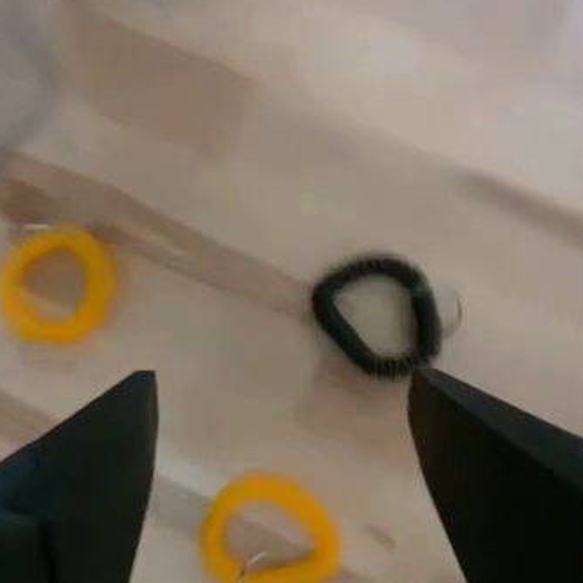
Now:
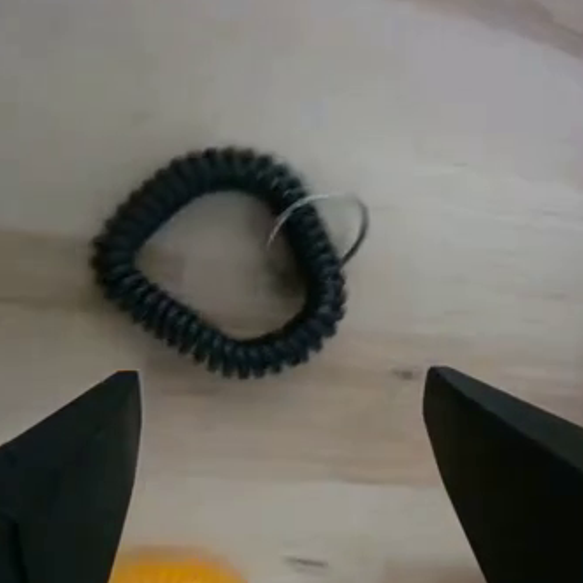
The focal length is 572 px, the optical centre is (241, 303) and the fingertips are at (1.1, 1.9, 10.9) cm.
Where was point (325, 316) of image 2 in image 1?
[426, 356]
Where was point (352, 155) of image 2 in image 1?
[458, 277]
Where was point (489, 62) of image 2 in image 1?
[547, 251]
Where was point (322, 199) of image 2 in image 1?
[437, 292]
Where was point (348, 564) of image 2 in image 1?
[411, 552]
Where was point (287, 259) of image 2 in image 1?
[412, 321]
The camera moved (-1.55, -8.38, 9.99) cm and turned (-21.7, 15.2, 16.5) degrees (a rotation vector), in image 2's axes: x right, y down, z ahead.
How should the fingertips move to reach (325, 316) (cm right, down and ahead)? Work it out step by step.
In image 1: (426, 356)
Lens distortion: small
With the camera's turn undone = (426, 356) rotated by (21.7, -15.2, -16.5) degrees = (249, 105)
Parallax in y = 105 - 316 = -211 px
Pixels from centre = 105 - 303 = -198 px
Depth = (focal length × move down - pixels from centre × move ahead) / parallax = (572 × (-8.38) - (-198) × 9.99) / (-211) = (-4793.36 - (-1978.02)) / (-211) = -2815.34 / (-211) = 13.3 cm
Right of the camera = (x - centre x) × depth / focal length = (325 - 241) × 13.3 / 572 = 2.0 cm
Down from the camera = (y - centre y) × depth / focal length = (316 - 303) × 13.3 / 572 = 0.3 cm
From the fingertips = (right, down, depth) - fingertips = (2.0, 0.3, 13.3) - (1.1, 1.9, 10.9) = (0.9, -1.6, 2.4) cm
Would the fingertips close on that exact spot? no
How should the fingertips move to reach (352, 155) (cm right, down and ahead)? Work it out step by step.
In image 1: (458, 277)
Lens distortion: small
With the camera's turn undone = (458, 277) rotated by (21.7, -15.2, -16.5) degrees = (262, 11)
Parallax in y = 11 - 155 = -144 px
Pixels from centre = 11 - 303 = -292 px
Depth = (focal length × move down - pixels from centre × move ahead) / parallax = (572 × (-8.38) - (-292) × 9.99) / (-144) = (-4793.36 - (-2917.08)) / (-144) = -1876.28 / (-144) = 13.0 cm
Right of the camera = (x - centre x) × depth / focal length = (352 - 241) × 13.0 / 572 = 2.5 cm
Down from the camera = (y - centre y) × depth / focal length = (155 - 303) × 13.0 / 572 = -3.4 cm
From the fingertips = (right, down, depth) - fingertips = (2.5, -3.4, 13.0) - (1.1, 1.9, 10.9) = (1.4, -5.3, 2.1) cm
Would the fingertips close on that exact spot? no
